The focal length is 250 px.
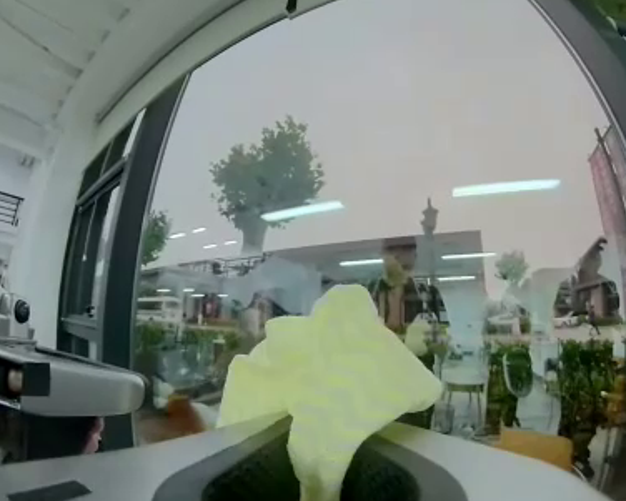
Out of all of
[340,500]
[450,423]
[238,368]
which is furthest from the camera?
[450,423]

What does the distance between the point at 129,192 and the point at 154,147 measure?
0.912 feet

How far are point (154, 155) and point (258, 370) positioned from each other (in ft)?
4.349

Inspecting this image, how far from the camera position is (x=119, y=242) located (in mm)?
885

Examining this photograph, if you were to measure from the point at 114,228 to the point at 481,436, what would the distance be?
1334mm

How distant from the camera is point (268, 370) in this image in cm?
9.5

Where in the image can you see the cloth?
(323, 357)

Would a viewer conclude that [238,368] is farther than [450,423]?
No

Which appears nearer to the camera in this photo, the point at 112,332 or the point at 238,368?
the point at 238,368

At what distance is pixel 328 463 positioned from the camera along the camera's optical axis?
0.224 feet

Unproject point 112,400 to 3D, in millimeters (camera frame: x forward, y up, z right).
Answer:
(112, -86, -124)

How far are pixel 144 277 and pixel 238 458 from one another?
3.629 ft

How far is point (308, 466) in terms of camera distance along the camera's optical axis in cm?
7.1

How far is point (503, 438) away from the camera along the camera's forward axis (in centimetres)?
33.9

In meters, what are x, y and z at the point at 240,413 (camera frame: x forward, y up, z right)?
(0.095, -0.071, -0.033)

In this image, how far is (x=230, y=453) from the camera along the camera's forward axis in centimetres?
6.1

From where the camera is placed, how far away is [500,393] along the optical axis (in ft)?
1.237

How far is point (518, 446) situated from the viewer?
31.4 cm
